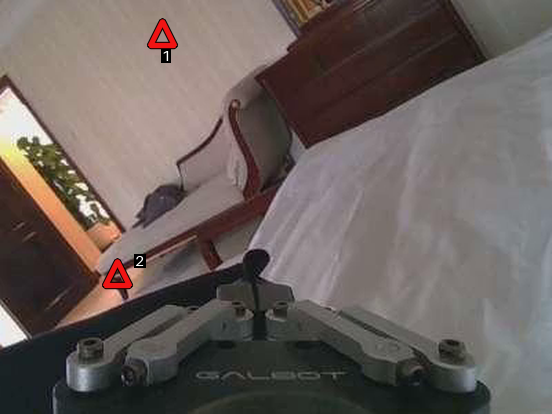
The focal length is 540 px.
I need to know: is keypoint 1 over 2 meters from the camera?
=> yep
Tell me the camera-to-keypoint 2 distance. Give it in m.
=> approximately 4.00 meters
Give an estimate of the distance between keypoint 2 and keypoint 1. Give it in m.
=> approximately 1.81 meters
